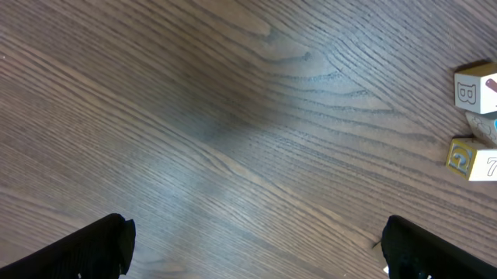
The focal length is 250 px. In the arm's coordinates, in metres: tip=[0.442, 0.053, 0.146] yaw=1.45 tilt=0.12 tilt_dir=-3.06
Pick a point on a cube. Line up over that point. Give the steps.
Cube: at (475, 80)
Where the gripper would land: (252, 121)
Offset right in the image ≈ 0.173 m
Offset up in the image ≈ 0.043 m
Image right, in the arm's axes = (cos(yaw), sin(yaw)) = (cos(1.45), sin(1.45)) = (0.121, 0.993)
Image up, in the arm's axes = (-sin(yaw), cos(yaw)) = (-0.993, 0.121)
Move = offset right × image right + offset up × image up = 0.173 × (0.121, 0.993) + 0.043 × (-0.993, 0.121) = (-0.022, 0.177) m
Goal = tip + move = (0.442, 0.053) + (-0.022, 0.177) = (0.420, 0.230) m
Distance to move = √((-0.022)² + 0.177²) = 0.178 m
Lined up before the move (within 0.02 m)? 0.178 ≥ 0.02, so no
